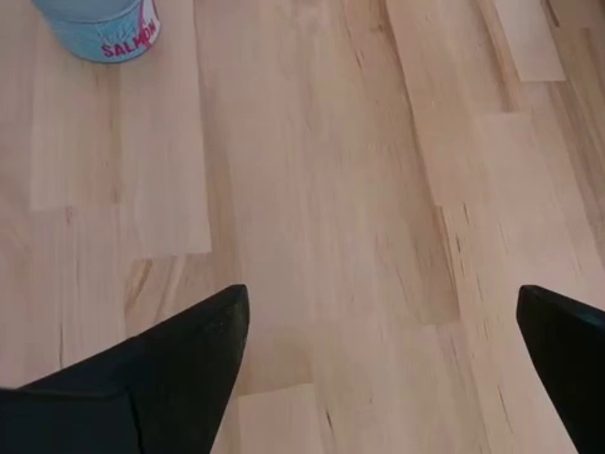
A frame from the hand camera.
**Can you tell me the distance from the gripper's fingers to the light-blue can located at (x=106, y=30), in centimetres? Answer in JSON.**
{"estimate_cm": 23.4}

